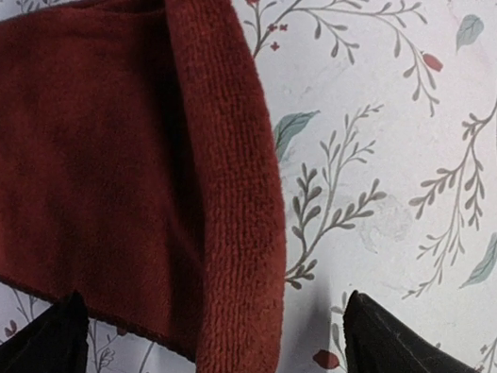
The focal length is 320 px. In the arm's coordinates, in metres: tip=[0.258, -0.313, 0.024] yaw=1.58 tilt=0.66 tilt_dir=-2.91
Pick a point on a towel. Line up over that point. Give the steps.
Towel: at (97, 159)
Spot straight below the gripper: (216, 315)
Gap right in the image ≈ -0.051 m
Gap up in the image ≈ 0.053 m
Image right, in the arm's axes = (cos(yaw), sin(yaw)) = (cos(1.58), sin(1.58)) = (-0.009, 1.000)
Image up, in the arm's axes = (-sin(yaw), cos(yaw)) = (-1.000, -0.009)
Move = gap right * image right + gap up * image up = -0.051 * (-0.009, 1.000) + 0.053 * (-1.000, -0.009) = (-0.053, -0.051) m
New position = tip + move = (0.258, -0.313) + (-0.053, -0.051) = (0.205, -0.364) m
Distance to move = sqrt((-0.053)^2 + (-0.051)^2) = 0.074 m
Lined up before the move (within 0.02 m)? 0.074 >= 0.02, so no
